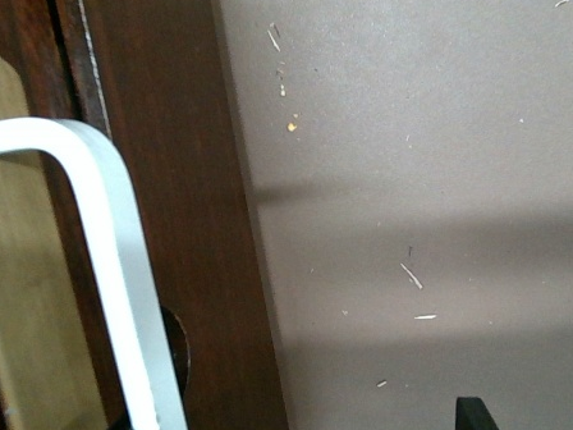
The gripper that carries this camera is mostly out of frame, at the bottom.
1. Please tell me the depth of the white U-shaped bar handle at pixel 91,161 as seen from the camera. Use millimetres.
116 mm
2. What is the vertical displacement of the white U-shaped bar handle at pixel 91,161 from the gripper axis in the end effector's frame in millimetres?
80 mm up
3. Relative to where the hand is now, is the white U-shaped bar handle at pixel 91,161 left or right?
Left
